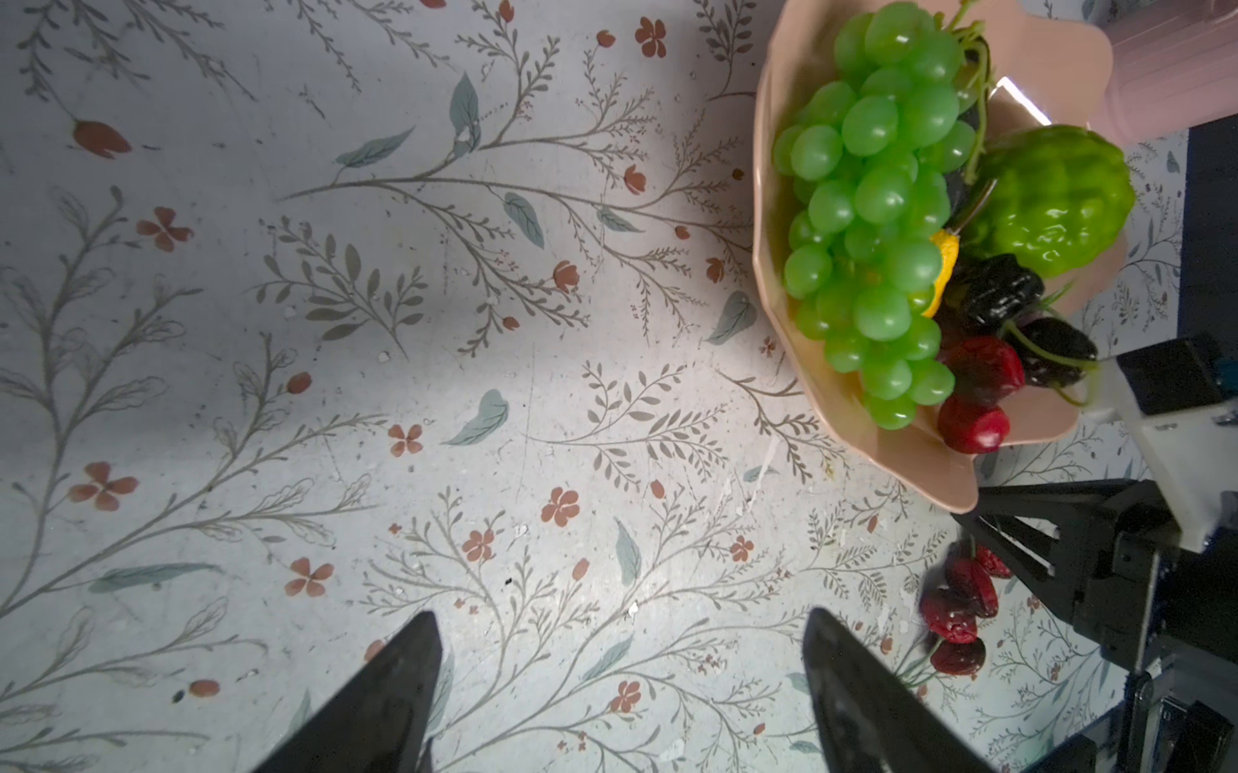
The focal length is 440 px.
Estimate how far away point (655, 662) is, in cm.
21.4
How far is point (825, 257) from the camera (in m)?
0.169
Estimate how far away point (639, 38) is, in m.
0.193
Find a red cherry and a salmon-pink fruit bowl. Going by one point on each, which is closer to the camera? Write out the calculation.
Red cherry: at (973, 428), depth ≈ 20.1 cm
Salmon-pink fruit bowl: at (1051, 57), depth ≈ 22.2 cm
Comparison: 20.1 < 22.2
Closer: red cherry
